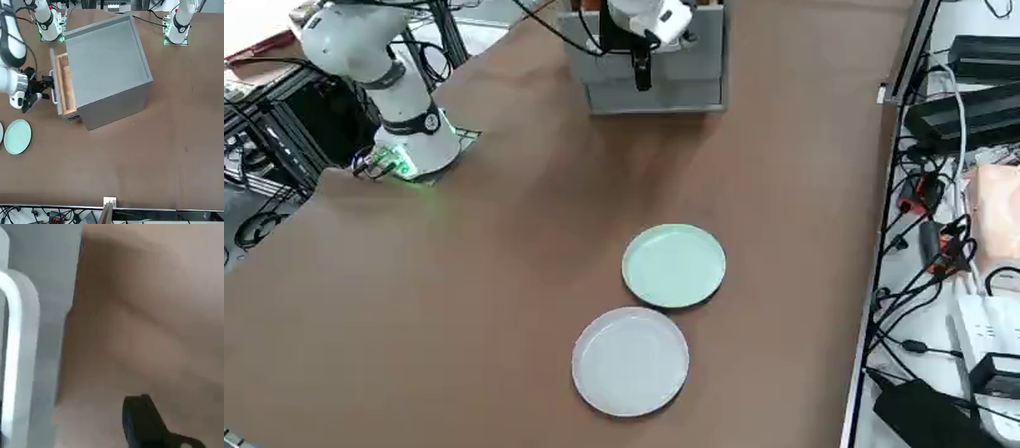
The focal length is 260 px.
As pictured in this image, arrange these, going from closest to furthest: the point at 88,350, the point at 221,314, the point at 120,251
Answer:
1. the point at 221,314
2. the point at 120,251
3. the point at 88,350

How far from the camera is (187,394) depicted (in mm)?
347

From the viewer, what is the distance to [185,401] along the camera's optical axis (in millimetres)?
349

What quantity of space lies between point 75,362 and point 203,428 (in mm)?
198

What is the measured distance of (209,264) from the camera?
307 millimetres

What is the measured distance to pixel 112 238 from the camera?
0.35 metres

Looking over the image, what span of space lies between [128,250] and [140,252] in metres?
0.02

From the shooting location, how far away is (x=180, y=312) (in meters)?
0.33

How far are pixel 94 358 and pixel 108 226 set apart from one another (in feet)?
0.62

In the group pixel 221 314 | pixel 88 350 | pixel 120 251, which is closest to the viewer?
pixel 221 314

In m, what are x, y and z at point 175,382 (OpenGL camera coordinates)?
(0.080, -0.059, -0.351)

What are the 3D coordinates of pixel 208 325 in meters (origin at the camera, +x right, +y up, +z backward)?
(0.113, 0.013, -0.321)

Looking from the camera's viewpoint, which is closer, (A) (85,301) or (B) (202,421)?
(B) (202,421)

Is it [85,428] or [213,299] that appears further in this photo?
[85,428]

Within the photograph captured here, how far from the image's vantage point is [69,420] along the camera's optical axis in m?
0.44

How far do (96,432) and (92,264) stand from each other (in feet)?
0.85

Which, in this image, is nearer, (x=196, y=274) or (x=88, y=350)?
(x=196, y=274)

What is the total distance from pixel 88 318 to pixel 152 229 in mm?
150

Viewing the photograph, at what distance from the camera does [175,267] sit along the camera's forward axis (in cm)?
32.3

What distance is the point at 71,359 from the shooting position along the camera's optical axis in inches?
16.39

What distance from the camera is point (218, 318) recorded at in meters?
0.31

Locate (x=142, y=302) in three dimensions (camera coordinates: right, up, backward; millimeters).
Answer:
(40, 44, -349)

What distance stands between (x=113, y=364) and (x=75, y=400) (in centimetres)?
9.7
